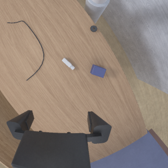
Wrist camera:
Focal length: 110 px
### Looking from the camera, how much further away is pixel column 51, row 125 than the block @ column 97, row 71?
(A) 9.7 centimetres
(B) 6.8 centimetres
(A) 9.7 centimetres

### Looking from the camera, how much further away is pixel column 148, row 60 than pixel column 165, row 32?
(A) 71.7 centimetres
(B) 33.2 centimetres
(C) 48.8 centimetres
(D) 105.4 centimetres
(B) 33.2 centimetres

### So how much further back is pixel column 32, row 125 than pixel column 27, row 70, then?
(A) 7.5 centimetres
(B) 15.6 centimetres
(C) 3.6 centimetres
(A) 7.5 centimetres

